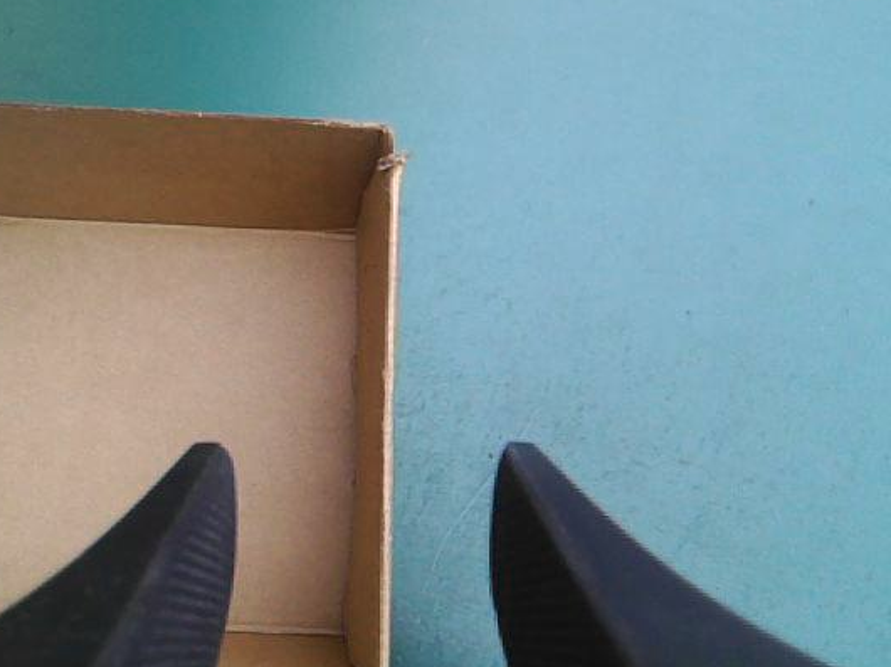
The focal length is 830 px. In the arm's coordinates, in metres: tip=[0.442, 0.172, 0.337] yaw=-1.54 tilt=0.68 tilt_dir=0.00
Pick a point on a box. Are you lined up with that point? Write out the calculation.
Box: pixel (68, 293)
Where the gripper would land if it went straight down: (332, 537)
Offset right in the image ≈ -0.124 m
Offset up in the image ≈ 0.105 m
Image right, in the arm's axes = (cos(yaw), sin(yaw)) = (cos(-1.54), sin(-1.54)) = (0.031, -1.000)
Image up, in the arm's axes = (-sin(yaw), cos(yaw)) = (1.000, 0.031)
Move = offset right × image right + offset up × image up = -0.124 × (0.031, -1.000) + 0.105 × (1.000, 0.031) = (0.101, 0.127) m
Target = tip + move = (0.442, 0.172) + (0.101, 0.127) = (0.543, 0.299) m
Length of the move = √(0.101² + 0.127²) = 0.162 m
Lined up (within 0.02 m)? 0.162 ≥ 0.02, so no
